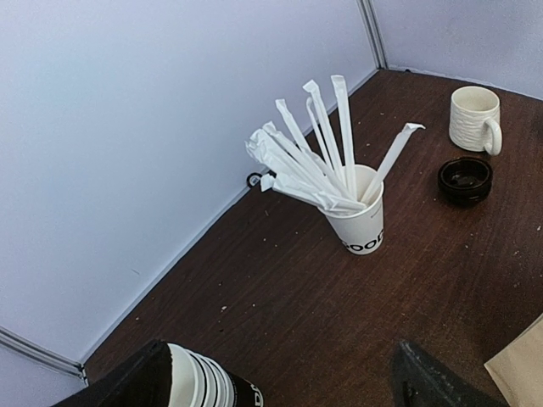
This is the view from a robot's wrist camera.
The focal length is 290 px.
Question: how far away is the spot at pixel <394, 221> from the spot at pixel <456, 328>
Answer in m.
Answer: 0.188 meters.

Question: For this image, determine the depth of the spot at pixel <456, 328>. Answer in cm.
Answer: 28.1 centimeters.

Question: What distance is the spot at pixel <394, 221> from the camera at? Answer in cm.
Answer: 41.6 centimeters.

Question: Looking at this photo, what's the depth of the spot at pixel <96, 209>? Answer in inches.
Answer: 17.6 inches.

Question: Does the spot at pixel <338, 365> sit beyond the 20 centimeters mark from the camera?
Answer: Yes.

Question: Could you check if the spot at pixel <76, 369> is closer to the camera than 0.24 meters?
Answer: No.

